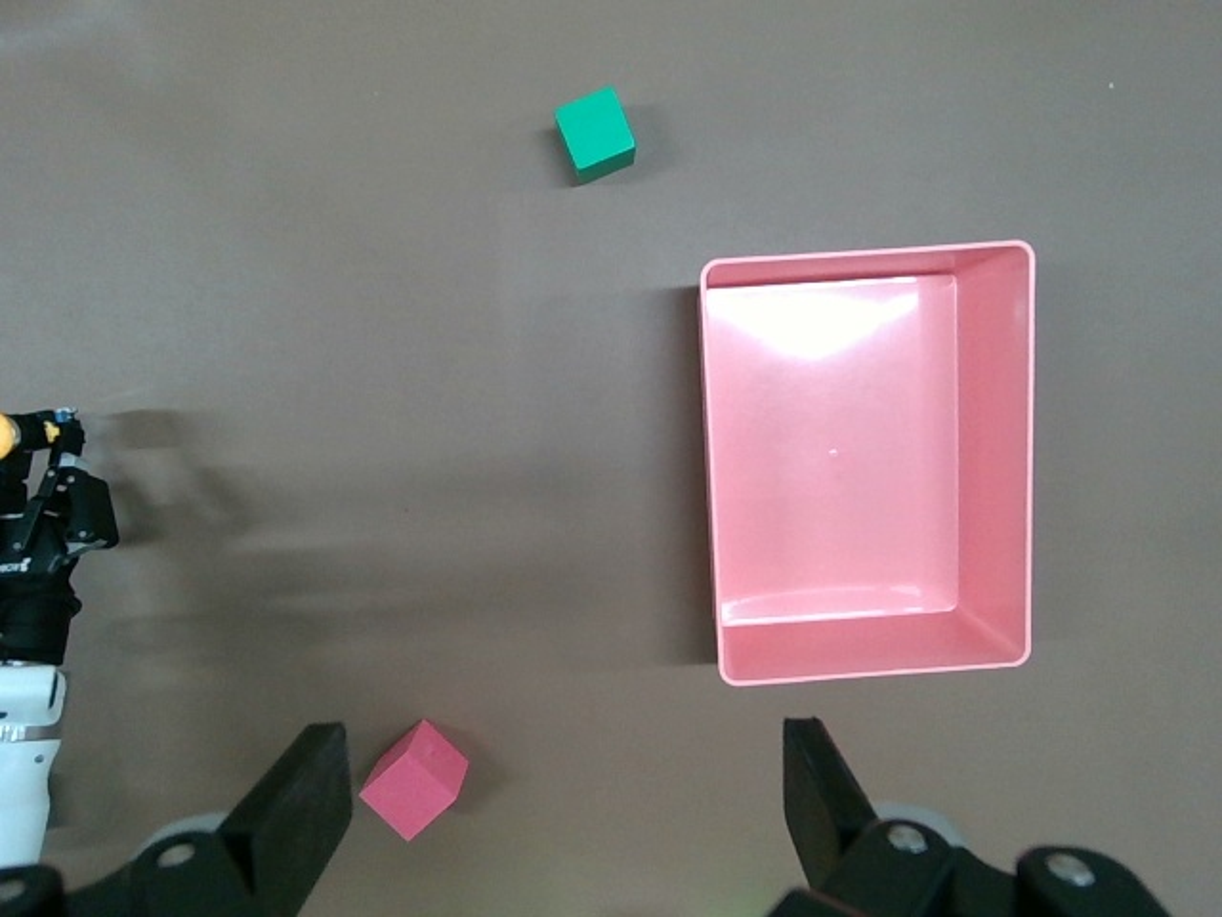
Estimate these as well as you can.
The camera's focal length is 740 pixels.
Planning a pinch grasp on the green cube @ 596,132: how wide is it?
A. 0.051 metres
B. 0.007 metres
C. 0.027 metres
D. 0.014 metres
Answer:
A
